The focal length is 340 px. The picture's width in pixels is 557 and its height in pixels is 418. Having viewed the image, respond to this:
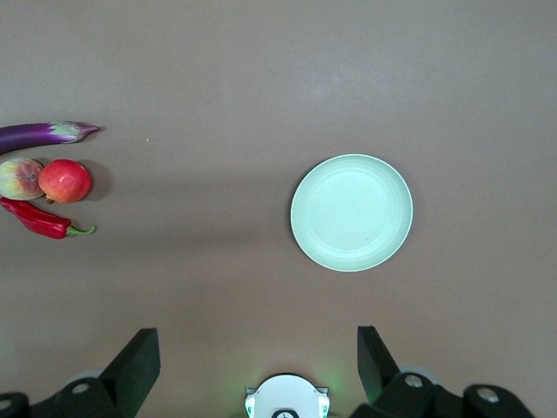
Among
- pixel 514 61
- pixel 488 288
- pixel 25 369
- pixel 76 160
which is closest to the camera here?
pixel 514 61

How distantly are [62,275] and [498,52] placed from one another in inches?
36.57

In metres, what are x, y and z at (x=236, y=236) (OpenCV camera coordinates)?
(-0.087, 0.051, 0.664)

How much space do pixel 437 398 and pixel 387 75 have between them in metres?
0.581

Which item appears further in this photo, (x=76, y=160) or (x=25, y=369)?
(x=25, y=369)

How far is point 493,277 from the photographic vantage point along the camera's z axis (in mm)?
670

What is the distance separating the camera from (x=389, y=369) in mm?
114

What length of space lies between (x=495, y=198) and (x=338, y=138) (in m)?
0.319

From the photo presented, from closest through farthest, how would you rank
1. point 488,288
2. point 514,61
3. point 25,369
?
point 514,61 < point 488,288 < point 25,369

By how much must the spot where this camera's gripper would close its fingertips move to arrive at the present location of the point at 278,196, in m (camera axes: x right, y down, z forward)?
(0.008, -0.086, 0.478)

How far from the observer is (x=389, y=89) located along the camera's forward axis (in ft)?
1.927

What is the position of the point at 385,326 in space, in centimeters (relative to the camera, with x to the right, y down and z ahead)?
(22.1, 24.3, 70.5)

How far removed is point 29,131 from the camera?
1.974 feet

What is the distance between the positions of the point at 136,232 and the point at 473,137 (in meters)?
0.664

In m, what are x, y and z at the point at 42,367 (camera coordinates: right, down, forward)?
(-0.540, 0.355, 0.755)

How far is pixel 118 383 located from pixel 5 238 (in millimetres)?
757

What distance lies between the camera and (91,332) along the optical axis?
2.394ft

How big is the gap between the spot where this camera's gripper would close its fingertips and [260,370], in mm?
650

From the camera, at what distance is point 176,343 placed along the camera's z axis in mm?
730

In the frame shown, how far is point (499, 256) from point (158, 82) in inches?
28.58

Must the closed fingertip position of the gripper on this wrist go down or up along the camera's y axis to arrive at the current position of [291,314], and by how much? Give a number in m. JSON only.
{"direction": "down", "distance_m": 0.159}

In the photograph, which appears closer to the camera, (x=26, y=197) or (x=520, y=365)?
(x=26, y=197)

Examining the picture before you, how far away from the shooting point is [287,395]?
0.697 m

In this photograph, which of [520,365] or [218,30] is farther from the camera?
[520,365]

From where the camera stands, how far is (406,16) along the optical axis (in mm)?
557

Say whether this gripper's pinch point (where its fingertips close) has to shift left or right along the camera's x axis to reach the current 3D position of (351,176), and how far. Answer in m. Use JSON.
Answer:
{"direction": "right", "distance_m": 0.141}

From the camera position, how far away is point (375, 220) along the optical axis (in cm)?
64.3
